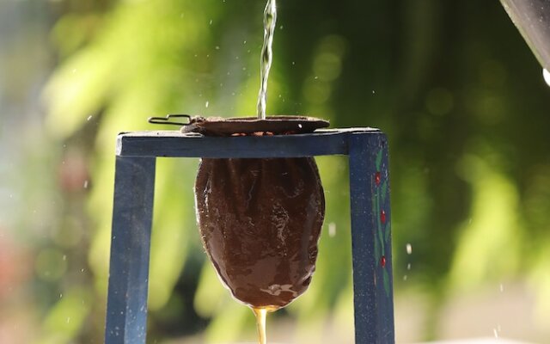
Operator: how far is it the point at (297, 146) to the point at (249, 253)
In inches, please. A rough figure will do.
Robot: 4 in
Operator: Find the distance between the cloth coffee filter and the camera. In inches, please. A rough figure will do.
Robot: 40 in
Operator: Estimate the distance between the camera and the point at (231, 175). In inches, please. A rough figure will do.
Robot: 41 in
